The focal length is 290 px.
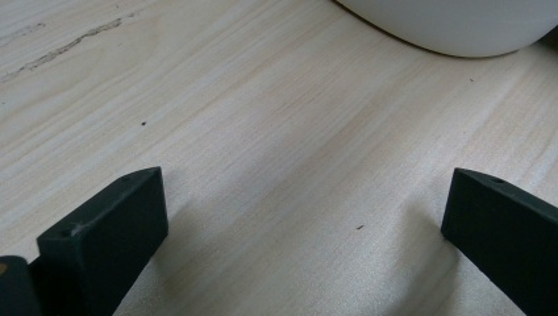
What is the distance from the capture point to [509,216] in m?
0.067

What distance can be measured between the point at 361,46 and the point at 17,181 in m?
0.153

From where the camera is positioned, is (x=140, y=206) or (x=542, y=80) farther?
(x=542, y=80)

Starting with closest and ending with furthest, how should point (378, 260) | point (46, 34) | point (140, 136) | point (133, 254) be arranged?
point (133, 254) → point (378, 260) → point (140, 136) → point (46, 34)

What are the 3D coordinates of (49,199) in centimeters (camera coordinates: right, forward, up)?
(-8.3, 10.2, -1.5)

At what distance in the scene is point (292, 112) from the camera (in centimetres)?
11.9

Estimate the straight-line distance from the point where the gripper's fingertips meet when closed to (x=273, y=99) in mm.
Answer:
36

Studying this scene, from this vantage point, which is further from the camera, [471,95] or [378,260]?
[471,95]

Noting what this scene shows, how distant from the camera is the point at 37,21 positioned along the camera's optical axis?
14.4 cm

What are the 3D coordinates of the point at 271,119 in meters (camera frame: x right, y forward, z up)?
(-0.003, 0.118, 0.016)

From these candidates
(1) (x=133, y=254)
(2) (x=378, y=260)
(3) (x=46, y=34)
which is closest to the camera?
(1) (x=133, y=254)

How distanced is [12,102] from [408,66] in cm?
17.5

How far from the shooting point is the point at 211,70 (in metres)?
0.130

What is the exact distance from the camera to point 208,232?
0.097 m

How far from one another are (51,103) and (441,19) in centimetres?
16.8

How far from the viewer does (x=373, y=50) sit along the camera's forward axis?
13.5 centimetres

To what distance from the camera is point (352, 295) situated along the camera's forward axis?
8.8cm

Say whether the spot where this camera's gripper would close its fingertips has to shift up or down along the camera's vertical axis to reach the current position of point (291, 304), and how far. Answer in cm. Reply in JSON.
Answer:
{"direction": "down", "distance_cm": 3.7}

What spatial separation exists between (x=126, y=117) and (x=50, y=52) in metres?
0.059

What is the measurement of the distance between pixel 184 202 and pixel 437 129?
102mm

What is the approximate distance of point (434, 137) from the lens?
0.373ft

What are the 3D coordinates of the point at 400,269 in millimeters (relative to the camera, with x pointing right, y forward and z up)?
(39, 92, -36)

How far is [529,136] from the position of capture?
0.114 metres

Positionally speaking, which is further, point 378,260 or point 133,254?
point 378,260

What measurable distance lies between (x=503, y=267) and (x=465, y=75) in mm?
92

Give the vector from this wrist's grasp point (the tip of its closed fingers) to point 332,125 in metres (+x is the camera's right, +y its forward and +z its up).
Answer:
(0.012, 0.003, 0.021)

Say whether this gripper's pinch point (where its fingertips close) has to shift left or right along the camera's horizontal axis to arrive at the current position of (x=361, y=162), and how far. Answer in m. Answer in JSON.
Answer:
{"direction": "right", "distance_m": 0.022}
